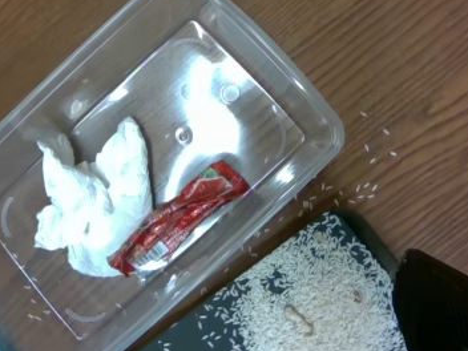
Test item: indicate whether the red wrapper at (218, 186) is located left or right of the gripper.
right
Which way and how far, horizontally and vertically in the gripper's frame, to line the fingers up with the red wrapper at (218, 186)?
right: 27 mm, then down: 149 mm
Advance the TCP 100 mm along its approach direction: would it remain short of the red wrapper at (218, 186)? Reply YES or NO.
YES
